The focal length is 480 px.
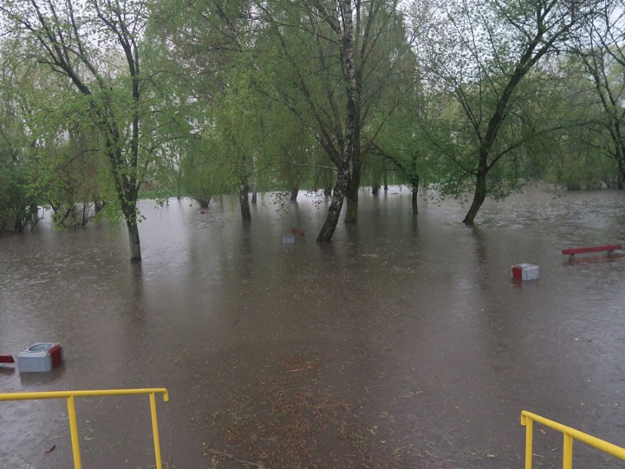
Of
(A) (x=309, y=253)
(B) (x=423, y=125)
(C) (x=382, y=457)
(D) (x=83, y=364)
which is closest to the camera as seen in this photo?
(C) (x=382, y=457)

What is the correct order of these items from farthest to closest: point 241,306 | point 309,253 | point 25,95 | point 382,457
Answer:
1. point 309,253
2. point 25,95
3. point 241,306
4. point 382,457

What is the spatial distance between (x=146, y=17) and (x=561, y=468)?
13.8m

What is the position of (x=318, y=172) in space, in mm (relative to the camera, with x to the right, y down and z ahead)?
(283, -3086, 24221)

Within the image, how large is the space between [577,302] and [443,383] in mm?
4285

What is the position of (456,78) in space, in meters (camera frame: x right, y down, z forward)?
(5.47, -5.93, 18.44)

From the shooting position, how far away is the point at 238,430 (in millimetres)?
4630

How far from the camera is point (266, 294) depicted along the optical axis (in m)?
10.0

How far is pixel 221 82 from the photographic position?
17.8 m

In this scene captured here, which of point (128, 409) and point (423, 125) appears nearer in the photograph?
point (128, 409)

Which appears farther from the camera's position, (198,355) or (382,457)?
(198,355)

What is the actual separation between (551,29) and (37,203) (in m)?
24.3

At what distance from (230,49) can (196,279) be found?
7767 mm

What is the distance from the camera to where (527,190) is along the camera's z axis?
46351 millimetres

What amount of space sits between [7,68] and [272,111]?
7.50m

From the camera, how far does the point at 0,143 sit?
25.6m

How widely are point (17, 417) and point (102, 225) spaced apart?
78.0 feet

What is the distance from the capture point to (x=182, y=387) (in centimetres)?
565

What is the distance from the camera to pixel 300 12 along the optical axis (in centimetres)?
1546

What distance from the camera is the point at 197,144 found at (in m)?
13.9

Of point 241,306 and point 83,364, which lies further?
point 241,306

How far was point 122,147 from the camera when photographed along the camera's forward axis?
494 inches

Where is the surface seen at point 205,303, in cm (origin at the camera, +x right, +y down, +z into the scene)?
(-212, 137, 954)
